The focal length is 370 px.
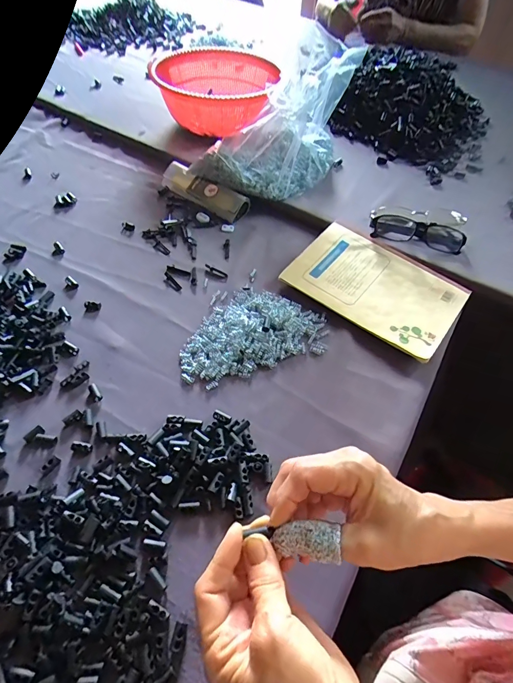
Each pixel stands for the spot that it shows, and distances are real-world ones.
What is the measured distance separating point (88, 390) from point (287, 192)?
0.414 m

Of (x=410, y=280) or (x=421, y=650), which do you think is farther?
(x=410, y=280)

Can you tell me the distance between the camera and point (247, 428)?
36.7 cm

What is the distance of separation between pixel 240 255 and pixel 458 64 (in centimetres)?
95.0

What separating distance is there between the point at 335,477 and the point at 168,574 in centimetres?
16.7

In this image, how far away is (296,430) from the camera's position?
1.213 ft

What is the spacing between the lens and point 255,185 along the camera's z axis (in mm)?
567

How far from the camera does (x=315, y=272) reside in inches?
19.36

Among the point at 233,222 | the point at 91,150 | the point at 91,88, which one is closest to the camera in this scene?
the point at 233,222

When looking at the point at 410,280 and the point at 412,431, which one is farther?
the point at 410,280

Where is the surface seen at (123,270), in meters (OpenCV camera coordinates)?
(-0.181, -0.097, 0.502)

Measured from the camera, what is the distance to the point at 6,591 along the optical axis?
10.73 inches

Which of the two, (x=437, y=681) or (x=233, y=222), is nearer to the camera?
(x=437, y=681)

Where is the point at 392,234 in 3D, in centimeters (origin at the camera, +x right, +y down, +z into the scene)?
(19.6, -15.4, 52.9)

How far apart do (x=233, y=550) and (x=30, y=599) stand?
16.5cm

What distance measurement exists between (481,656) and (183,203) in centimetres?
62.2

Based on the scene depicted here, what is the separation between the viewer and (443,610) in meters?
0.357

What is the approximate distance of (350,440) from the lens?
1.206 feet

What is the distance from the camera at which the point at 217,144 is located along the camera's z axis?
592mm

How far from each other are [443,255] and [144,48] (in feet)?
3.240

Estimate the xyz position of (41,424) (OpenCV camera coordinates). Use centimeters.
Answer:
(-21.4, 8.3, 36.6)

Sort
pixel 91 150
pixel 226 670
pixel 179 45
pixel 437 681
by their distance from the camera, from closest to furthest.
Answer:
1. pixel 226 670
2. pixel 437 681
3. pixel 91 150
4. pixel 179 45

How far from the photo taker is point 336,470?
235 millimetres
